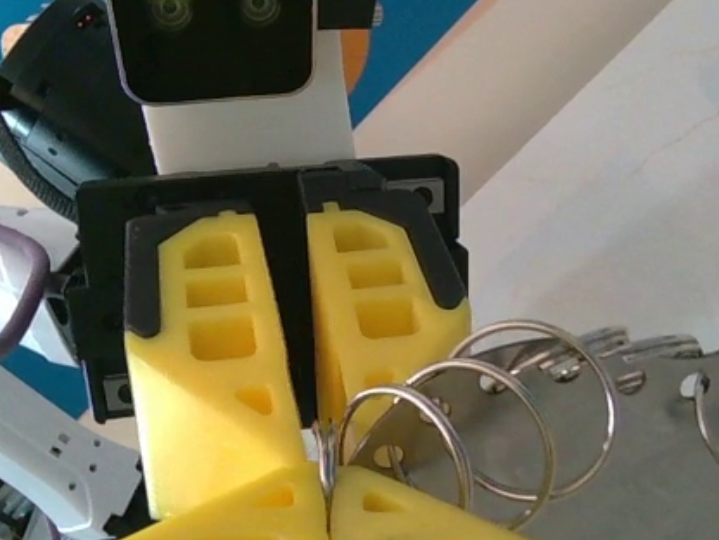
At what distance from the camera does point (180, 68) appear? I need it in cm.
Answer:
About 14.4 cm from the camera.
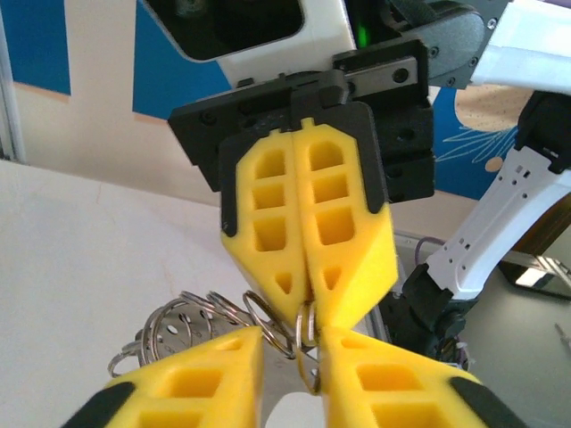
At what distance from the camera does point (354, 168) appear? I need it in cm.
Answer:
About 10.3 cm from the camera.
